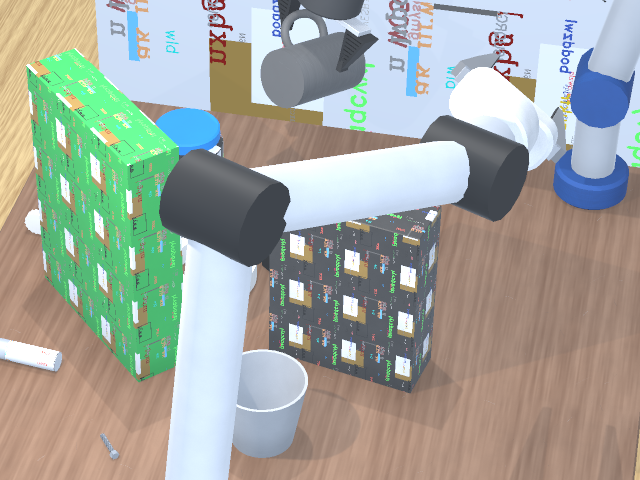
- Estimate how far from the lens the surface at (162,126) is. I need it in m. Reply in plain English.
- Relative to the camera, the surface at (162,126) sits at a depth of 2.18 m.
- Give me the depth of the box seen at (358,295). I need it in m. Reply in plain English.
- The box seen at (358,295) lies at roughly 2.00 m from the camera.
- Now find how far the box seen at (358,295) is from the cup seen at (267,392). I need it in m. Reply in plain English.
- Going straight from the cup seen at (267,392) to the box seen at (358,295) covers 0.13 m.
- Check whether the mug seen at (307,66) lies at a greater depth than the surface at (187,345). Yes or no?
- Yes
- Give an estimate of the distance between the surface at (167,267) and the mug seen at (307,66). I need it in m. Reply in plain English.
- The surface at (167,267) and the mug seen at (307,66) are 0.37 m apart.
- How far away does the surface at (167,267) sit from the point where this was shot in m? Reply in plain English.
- The distance between the camera and the surface at (167,267) comes out to 1.99 m.
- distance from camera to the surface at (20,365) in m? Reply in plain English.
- The picture puts the surface at (20,365) at a depth of 2.07 m.
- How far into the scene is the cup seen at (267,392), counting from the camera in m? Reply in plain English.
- Along the camera's viewing axis, the cup seen at (267,392) is 2.01 m out.
